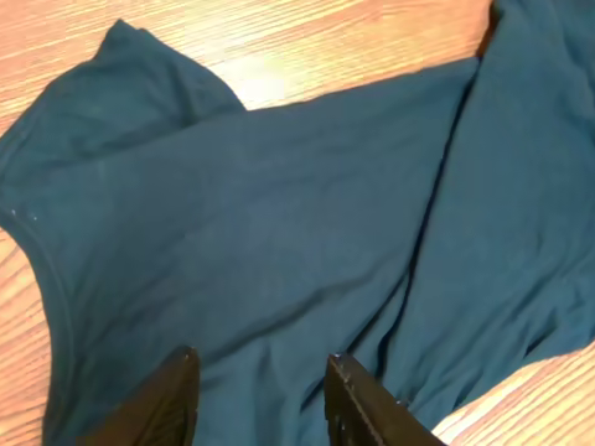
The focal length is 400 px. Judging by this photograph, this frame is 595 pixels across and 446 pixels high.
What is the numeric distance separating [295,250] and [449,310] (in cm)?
15.6

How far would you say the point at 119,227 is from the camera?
30.7 centimetres

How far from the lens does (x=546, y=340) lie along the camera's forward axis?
15.98 inches

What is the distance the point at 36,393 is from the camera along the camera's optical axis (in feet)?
0.931

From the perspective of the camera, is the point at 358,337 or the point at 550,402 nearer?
the point at 358,337

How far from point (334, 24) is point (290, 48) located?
0.161ft

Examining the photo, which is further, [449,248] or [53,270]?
[449,248]

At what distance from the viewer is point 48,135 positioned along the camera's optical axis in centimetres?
29.7

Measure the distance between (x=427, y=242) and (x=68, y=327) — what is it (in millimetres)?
309

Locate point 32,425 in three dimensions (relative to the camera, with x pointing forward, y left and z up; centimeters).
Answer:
(28.1, 19.6, -15.1)

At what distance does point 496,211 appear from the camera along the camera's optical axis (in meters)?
0.400

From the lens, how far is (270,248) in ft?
1.109

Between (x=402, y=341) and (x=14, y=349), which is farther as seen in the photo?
(x=402, y=341)

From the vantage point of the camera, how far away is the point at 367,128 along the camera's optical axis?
0.369 metres

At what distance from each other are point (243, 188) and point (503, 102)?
0.898ft

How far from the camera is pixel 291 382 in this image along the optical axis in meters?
0.335

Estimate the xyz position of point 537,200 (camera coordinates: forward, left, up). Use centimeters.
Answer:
(41.3, -23.5, 2.3)

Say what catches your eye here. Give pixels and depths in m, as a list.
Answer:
- shirt (277, 211): 0.342 m
